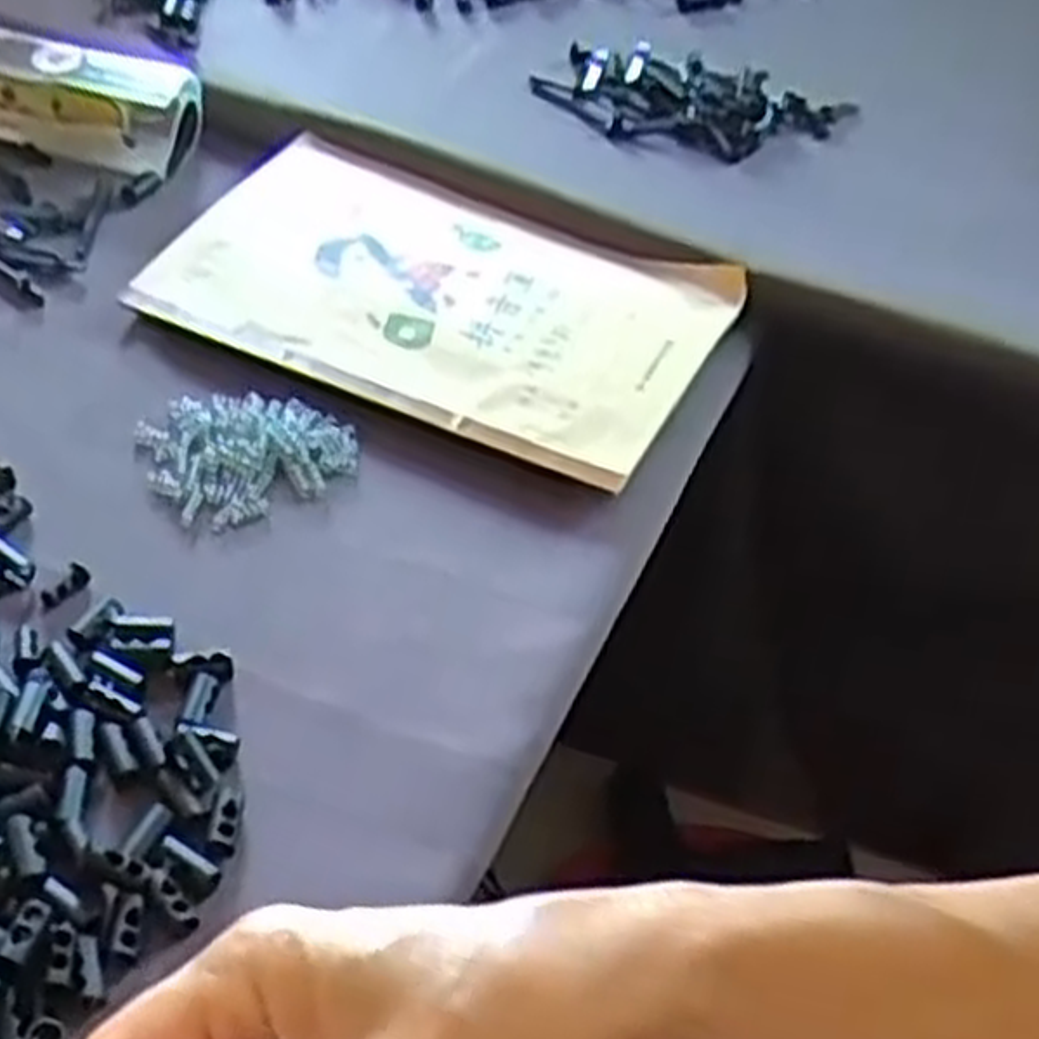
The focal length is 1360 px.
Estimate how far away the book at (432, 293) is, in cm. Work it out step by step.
Endpoints: (210, 205), (690, 388)
True size ≈ 20.3 cm
Size in pixels = √((690 − 210)² + (388 − 205)²) = 514 px
Depth = focal length × true size ÷ size in pixels = 1360 × 20.3 ÷ 514 = 53.7 cm
